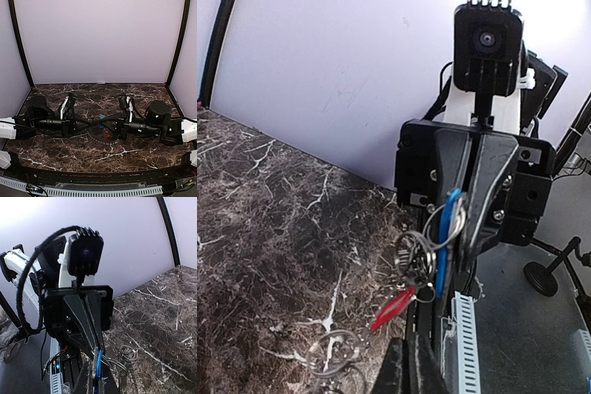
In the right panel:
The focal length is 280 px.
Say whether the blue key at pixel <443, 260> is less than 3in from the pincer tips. Yes
